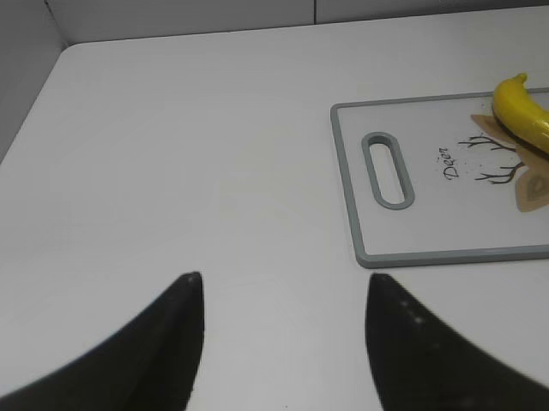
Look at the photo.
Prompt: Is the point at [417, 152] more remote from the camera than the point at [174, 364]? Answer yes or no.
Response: Yes

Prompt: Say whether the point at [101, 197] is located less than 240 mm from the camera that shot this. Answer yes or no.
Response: No

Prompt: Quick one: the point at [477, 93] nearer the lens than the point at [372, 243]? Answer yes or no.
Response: No

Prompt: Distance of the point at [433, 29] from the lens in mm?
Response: 627

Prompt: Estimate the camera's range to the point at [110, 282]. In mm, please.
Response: 389

